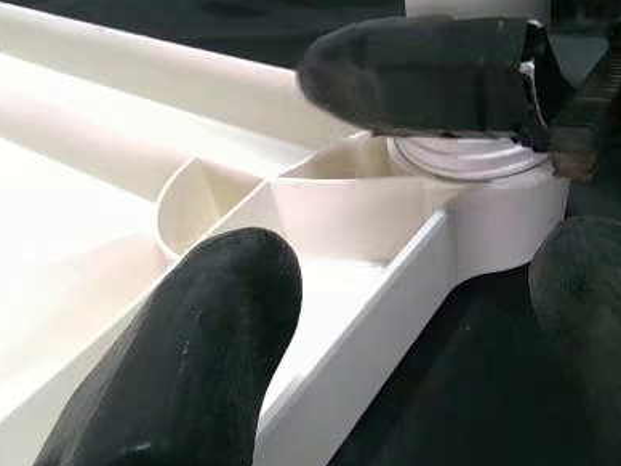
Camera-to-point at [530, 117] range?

Approximately 123 millimeters.

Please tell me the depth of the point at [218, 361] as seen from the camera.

Approximately 68 millimeters.

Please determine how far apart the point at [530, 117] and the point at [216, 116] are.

Approximately 145 millimeters.

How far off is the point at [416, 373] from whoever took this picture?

Approximately 169 millimeters.

